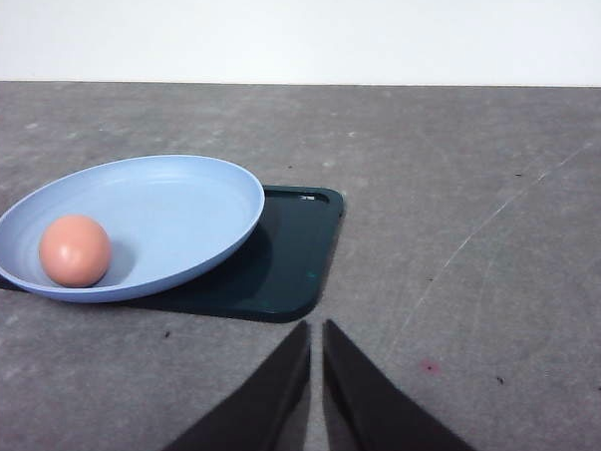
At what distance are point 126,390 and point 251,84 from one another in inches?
22.35

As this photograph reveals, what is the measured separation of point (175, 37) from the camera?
0.711 m

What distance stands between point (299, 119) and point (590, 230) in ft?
1.180

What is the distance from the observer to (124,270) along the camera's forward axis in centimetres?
32.7

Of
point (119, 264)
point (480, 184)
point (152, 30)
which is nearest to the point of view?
point (119, 264)

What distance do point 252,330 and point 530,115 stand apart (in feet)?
1.544

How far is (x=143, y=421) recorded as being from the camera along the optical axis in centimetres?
23.4

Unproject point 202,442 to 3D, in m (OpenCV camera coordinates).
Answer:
(-0.015, 0.033, 0.069)

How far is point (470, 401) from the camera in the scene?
0.233 meters

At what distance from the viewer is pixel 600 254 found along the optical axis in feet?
1.067

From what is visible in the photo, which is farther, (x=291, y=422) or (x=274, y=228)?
(x=274, y=228)

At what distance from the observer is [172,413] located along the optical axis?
23.7 centimetres

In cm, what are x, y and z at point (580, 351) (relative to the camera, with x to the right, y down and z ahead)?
(16.1, 7.2, 25.5)

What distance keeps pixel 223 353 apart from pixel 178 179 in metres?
0.208

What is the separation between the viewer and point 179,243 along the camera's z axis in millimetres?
350

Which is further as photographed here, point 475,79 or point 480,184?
point 475,79

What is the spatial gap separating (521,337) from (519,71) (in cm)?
51.4

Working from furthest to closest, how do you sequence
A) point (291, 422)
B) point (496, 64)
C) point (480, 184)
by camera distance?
1. point (496, 64)
2. point (480, 184)
3. point (291, 422)

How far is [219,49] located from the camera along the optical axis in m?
0.709

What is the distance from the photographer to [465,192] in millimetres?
411

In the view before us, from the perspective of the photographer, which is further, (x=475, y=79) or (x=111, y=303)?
(x=475, y=79)

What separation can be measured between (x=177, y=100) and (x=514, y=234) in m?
0.513

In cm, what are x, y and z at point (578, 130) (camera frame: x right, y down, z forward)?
(32.2, -11.0, 51.5)
